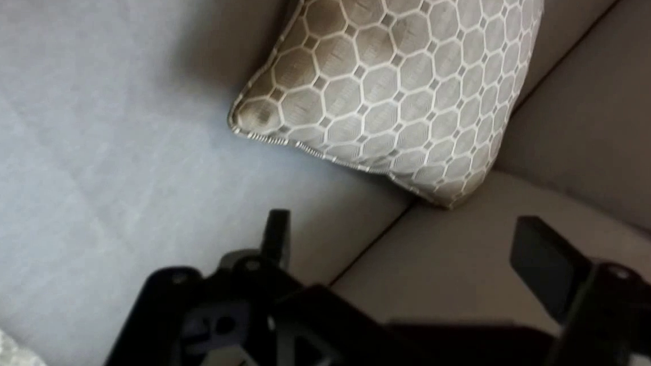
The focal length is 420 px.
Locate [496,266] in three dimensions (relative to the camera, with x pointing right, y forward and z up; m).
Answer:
(0.239, 0.588, -0.117)

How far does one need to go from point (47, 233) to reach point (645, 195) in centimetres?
70.5

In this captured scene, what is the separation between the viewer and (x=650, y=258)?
1.559 feet

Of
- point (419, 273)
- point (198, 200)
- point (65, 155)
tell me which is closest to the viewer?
point (65, 155)

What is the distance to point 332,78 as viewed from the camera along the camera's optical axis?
456 millimetres

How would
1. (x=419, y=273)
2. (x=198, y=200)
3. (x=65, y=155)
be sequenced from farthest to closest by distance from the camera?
(x=419, y=273), (x=198, y=200), (x=65, y=155)

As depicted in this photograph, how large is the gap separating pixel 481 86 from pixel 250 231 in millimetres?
377

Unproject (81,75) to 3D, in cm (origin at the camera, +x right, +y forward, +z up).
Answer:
(-25.1, 42.6, 11.1)

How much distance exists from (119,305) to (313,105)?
1.091ft

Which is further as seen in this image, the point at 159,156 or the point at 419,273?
the point at 419,273

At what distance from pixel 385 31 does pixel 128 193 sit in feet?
1.134

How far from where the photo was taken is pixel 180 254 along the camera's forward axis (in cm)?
53.0

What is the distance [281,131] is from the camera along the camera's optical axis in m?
0.477

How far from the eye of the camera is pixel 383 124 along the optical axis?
515 mm

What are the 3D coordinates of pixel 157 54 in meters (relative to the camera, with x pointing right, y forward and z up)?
(-0.187, 0.464, 0.143)

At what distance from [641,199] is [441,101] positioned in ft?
0.913

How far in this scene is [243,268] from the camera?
0.112 meters

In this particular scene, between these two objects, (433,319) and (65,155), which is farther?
(433,319)

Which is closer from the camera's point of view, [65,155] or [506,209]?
[65,155]

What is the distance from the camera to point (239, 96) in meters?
0.461

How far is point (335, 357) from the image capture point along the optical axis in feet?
0.263

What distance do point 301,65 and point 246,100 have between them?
7.1 centimetres

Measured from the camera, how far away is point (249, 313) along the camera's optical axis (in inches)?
4.46
